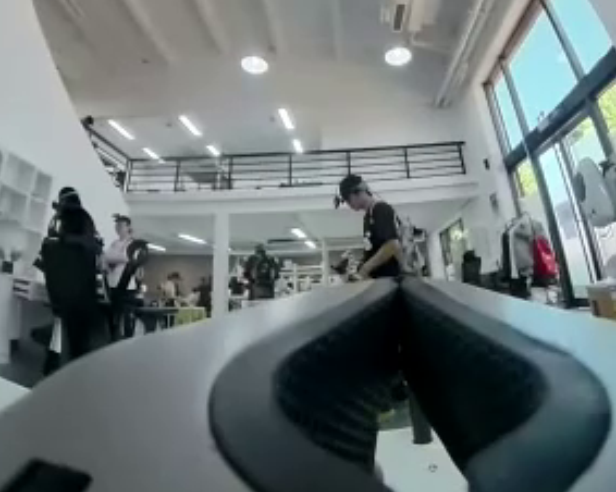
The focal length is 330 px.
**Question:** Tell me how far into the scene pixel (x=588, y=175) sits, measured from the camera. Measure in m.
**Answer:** 1.380 m

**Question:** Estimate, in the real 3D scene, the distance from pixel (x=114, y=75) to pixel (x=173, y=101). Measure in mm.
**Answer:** 1975 mm

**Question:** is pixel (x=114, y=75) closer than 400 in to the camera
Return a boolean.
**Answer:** true

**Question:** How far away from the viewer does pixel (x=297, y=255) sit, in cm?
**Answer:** 759.9 cm

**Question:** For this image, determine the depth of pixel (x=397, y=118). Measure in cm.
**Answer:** 628.3 cm

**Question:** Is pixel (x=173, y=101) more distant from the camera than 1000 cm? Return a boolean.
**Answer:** false

